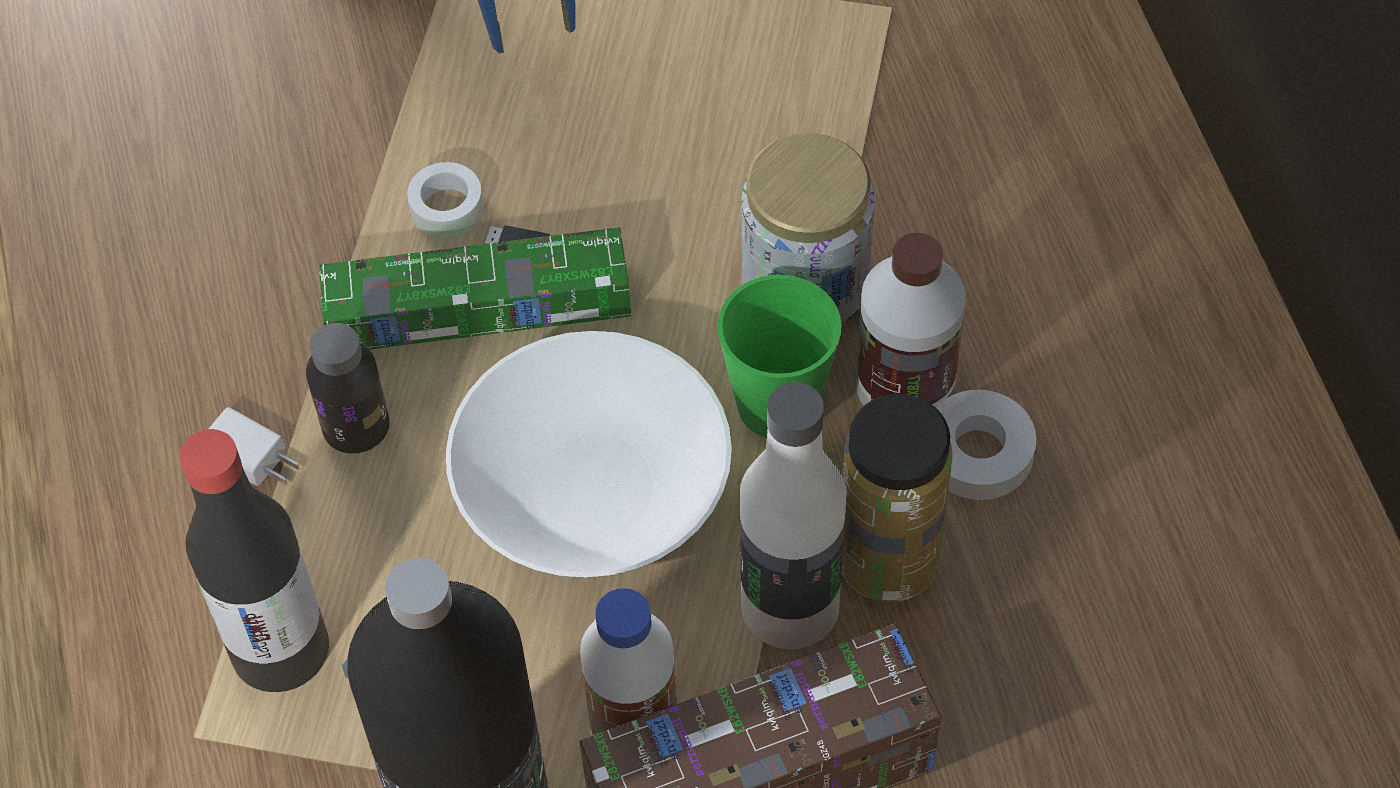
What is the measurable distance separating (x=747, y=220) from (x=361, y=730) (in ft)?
1.29

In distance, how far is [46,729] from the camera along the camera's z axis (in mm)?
2133

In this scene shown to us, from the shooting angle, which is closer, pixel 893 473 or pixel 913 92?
pixel 893 473

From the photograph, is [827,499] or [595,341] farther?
[595,341]

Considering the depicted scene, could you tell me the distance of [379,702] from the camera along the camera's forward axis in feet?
3.97

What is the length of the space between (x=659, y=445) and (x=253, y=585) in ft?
0.99

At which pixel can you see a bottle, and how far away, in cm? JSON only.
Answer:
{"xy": [444, 686], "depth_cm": 119.8}

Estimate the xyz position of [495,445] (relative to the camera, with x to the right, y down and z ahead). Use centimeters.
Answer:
(-12.8, 3.2, 155.0)

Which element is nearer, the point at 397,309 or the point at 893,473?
the point at 893,473

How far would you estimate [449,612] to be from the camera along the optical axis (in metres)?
1.18

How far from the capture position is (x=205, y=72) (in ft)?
5.71

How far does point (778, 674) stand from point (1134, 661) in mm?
233

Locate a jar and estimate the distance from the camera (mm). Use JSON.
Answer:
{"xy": [895, 496], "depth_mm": 1396}

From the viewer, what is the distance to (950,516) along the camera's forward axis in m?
1.54

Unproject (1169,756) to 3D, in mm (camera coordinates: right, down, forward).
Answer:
(276, 213, 1452)

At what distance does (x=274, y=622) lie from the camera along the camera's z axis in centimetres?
141.2

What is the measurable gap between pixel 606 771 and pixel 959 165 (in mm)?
533

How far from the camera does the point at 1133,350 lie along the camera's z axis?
5.258ft

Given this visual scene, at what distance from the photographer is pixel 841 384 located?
1593 millimetres
